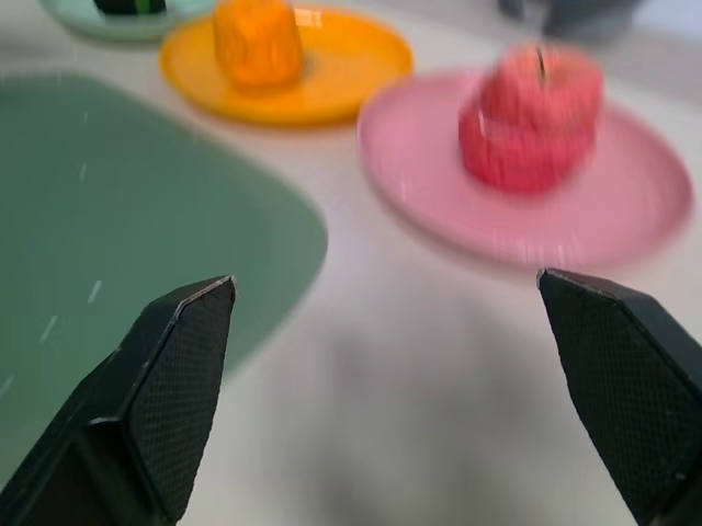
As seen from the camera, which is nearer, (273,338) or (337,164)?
(273,338)

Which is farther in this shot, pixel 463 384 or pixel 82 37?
pixel 82 37

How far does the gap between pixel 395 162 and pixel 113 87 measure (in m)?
0.238

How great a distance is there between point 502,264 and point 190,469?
18.7cm

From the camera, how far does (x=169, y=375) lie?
0.067 meters

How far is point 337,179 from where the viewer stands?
26.7 cm

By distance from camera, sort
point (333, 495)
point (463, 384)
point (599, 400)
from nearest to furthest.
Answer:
1. point (599, 400)
2. point (333, 495)
3. point (463, 384)

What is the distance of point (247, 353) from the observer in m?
0.183

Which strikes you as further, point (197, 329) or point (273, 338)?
point (273, 338)

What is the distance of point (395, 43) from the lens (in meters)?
0.381

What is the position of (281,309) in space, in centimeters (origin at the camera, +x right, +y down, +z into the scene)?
(-3.0, 2.2, 19.9)

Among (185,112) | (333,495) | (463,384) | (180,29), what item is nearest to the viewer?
(333,495)

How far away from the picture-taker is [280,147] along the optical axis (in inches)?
11.35

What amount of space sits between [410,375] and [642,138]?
219 mm

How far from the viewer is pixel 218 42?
1.044ft

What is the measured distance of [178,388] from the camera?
0.227 ft

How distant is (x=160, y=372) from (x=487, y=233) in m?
0.197

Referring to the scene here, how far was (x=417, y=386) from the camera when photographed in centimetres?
17.4

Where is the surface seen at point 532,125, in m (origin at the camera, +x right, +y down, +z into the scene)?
(0.096, -0.071, 0.224)

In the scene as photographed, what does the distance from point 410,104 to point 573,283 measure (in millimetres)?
252

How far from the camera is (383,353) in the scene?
18.5cm

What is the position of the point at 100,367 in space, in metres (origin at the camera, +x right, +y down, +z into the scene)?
(-0.036, 0.016, 0.064)

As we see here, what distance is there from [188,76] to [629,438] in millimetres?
370
